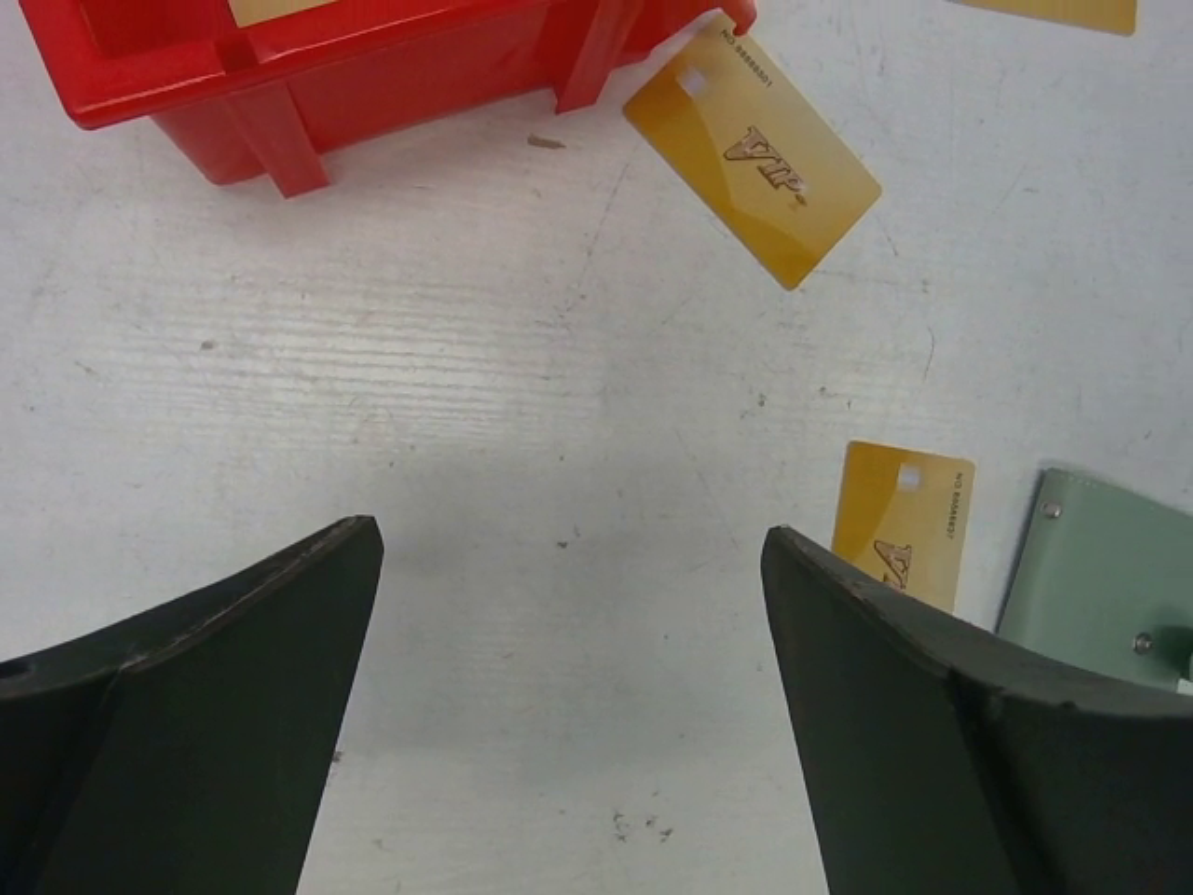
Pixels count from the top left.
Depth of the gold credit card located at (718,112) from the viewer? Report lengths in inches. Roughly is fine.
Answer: ~10 in
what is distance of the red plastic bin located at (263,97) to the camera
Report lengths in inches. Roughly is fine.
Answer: ~6 in
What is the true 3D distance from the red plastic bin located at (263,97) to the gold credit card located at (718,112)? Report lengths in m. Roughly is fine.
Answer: ~0.15 m
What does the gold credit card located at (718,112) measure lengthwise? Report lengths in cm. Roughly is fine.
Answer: ~8 cm
